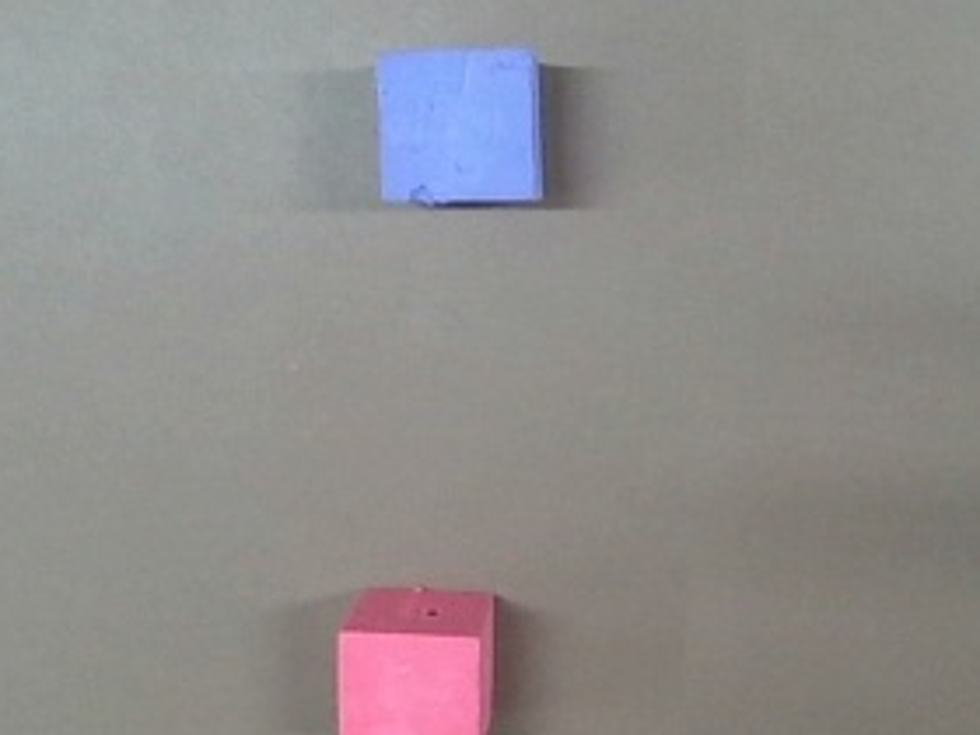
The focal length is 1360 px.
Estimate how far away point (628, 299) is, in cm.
60.0
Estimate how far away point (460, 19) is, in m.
0.583
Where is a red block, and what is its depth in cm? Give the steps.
Location: (414, 680)
Opposite edges: (337, 679), (495, 679)
Size in the image = 495 - 337 = 158 px
True size ≈ 6.6 cm
Depth = focal length * true size / size in the image = 1360 * 6.6 / 158 = 56.8 cm
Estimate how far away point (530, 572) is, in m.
0.620
